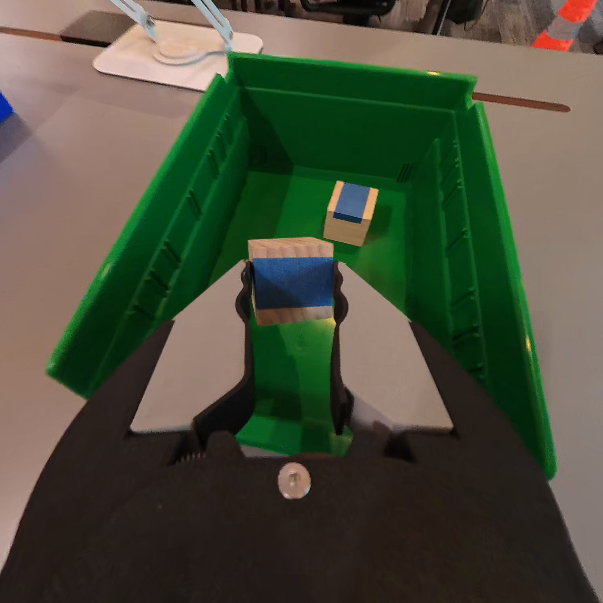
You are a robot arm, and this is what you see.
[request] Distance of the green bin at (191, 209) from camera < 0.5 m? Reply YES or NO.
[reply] YES.
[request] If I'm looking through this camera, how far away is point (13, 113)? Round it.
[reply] 0.34 m.
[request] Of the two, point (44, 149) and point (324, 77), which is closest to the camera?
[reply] Point (324, 77).
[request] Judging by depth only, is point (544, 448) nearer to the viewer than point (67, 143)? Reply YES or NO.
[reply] YES.
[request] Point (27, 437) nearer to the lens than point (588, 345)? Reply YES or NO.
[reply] YES.
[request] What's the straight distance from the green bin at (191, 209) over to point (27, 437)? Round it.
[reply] 0.20 m.
